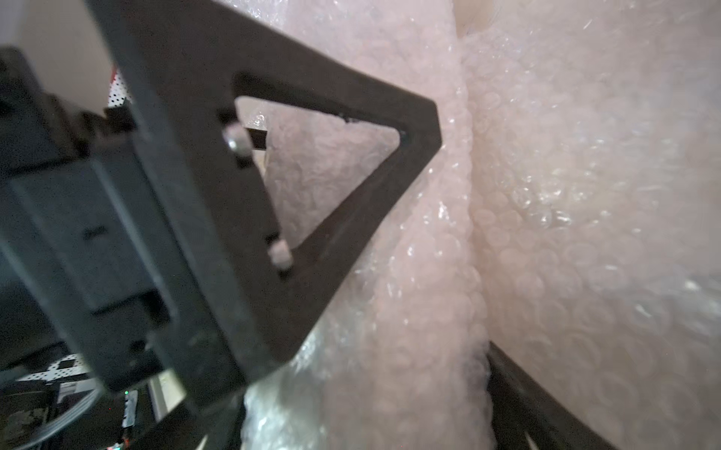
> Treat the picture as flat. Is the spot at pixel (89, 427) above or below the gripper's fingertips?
below
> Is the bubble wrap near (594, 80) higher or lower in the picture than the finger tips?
higher
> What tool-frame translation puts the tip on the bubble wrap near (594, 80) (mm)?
99 to the right, 90 up and 60 forward
